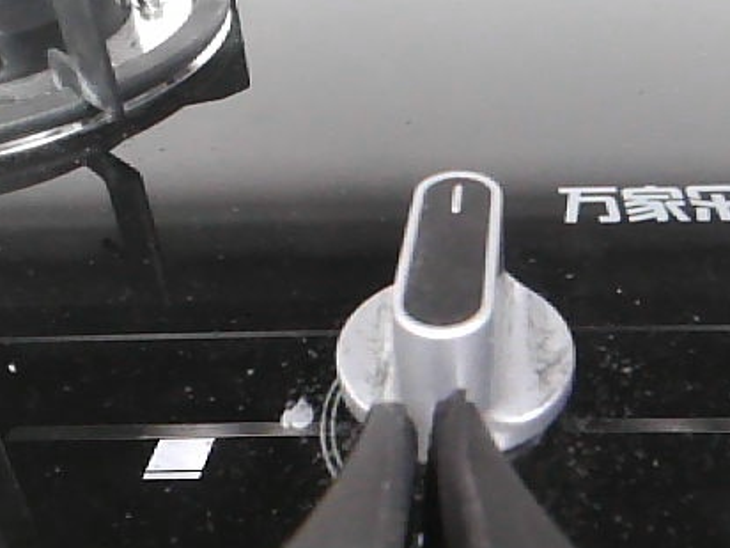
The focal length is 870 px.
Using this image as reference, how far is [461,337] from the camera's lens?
127 millimetres

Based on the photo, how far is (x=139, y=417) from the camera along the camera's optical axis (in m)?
0.176

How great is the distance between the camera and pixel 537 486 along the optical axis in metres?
0.151

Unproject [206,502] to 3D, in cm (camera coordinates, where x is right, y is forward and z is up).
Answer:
(-2.7, 15.8, -3.9)

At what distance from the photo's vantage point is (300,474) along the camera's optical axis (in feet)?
0.520

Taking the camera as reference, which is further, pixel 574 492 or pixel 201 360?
pixel 201 360

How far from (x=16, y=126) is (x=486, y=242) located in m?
0.176

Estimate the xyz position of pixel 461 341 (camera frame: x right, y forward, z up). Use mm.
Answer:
(14, 128, -10)

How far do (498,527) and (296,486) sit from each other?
78 mm

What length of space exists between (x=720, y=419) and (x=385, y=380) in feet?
0.217

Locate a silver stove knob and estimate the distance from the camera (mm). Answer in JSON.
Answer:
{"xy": [458, 302], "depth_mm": 132}

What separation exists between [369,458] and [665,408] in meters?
0.090

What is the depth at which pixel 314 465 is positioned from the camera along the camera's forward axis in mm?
160

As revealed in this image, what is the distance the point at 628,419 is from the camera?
16.5 centimetres

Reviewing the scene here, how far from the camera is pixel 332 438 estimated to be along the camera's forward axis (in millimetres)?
164

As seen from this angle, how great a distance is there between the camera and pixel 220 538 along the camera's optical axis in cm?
15.1
